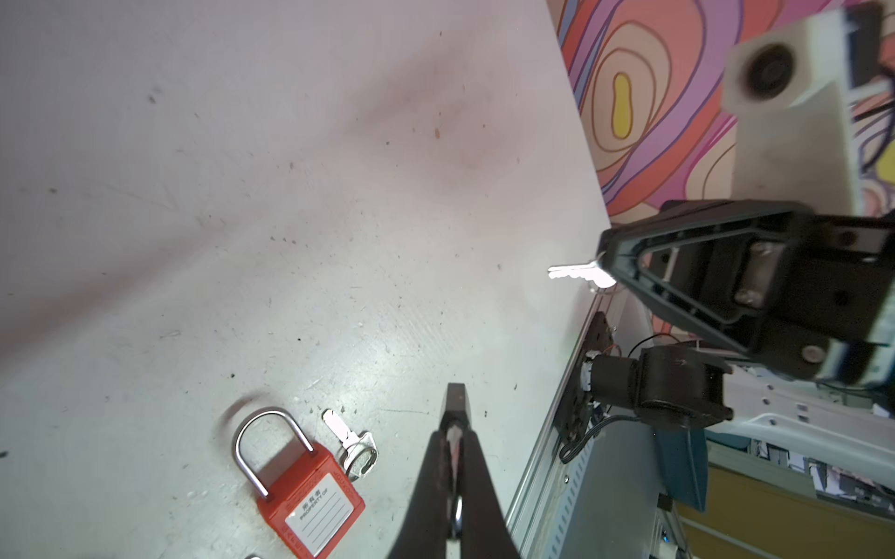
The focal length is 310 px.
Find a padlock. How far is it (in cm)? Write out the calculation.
Location: (312, 503)
Edge pixels: (243, 422), (341, 537)
Size in the image = sqrt((341 - 243)^2 + (537 - 422)^2) = 151 px
True size ≈ 8.3 cm
Distance from the camera = focal length * true size / size in the image = 310 * 8.3 / 151 = 17.0 cm
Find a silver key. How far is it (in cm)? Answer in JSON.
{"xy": [359, 447], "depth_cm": 20.9}
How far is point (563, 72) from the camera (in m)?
0.46
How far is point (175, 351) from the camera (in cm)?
14.8
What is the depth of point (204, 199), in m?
0.16
